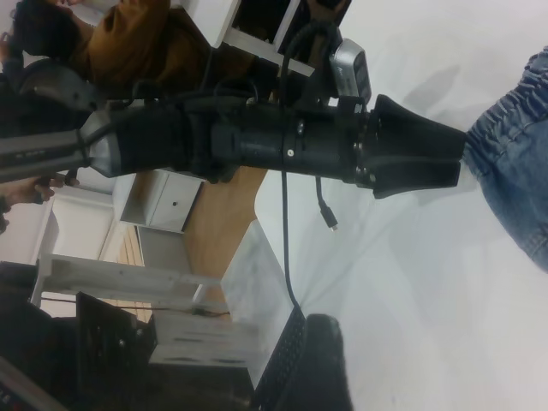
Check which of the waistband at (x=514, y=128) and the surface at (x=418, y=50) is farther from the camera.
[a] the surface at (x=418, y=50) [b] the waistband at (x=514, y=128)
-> a
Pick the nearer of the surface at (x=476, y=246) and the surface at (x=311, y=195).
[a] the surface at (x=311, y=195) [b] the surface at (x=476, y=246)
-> b
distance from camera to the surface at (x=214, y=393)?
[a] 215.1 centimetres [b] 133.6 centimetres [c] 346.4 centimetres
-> b
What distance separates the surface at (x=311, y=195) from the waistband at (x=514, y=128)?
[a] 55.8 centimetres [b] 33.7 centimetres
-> b
